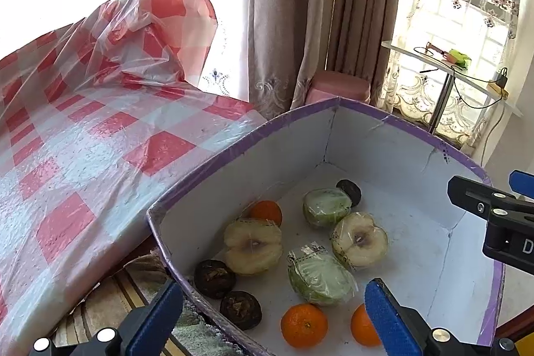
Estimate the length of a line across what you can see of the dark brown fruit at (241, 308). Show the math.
Actual size ≈ 3.9 cm
Edge pixels: (226, 295), (259, 323)
Apparent size = √((259 - 226)² + (323 - 295)²) = 43 px
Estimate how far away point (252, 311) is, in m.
0.215
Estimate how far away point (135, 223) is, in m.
0.161
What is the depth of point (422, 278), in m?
0.265
